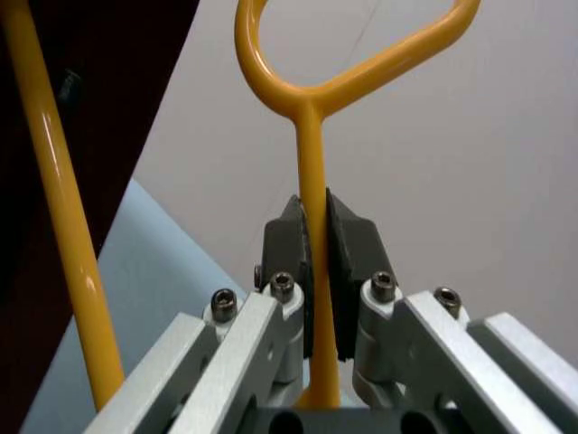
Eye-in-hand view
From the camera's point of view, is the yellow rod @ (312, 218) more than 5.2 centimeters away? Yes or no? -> yes
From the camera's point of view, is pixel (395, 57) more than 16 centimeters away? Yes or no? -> no
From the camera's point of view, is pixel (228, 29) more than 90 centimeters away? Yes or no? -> no
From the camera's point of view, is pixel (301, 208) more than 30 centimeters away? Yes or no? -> no
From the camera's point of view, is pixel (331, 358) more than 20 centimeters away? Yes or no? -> no
